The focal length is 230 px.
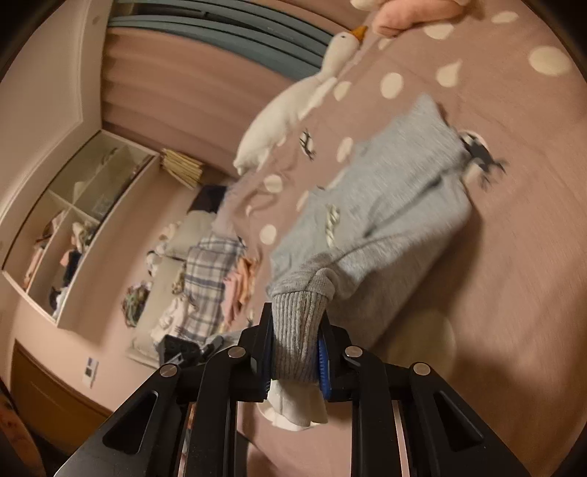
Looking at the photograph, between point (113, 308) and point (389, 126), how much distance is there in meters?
1.860

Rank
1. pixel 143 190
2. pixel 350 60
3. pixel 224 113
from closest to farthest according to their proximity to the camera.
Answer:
pixel 350 60, pixel 224 113, pixel 143 190

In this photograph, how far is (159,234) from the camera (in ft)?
5.293

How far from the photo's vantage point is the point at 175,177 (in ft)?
5.876

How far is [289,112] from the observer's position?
73.4 centimetres

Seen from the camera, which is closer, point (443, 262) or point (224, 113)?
point (443, 262)

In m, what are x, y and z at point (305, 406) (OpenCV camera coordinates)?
(0.006, 0.077, 0.094)

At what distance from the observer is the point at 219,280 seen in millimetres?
1102

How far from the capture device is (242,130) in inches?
57.25

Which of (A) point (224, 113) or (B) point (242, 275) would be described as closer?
(B) point (242, 275)

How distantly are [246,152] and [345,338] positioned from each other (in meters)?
0.907

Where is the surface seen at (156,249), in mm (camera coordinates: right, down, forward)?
(-1073, -14, 1534)

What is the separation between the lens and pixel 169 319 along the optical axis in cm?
102.4

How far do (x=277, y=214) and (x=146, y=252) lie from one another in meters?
1.344

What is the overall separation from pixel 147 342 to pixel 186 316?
427 millimetres

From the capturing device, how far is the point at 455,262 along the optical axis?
0.145 m

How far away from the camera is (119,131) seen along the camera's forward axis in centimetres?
144.3
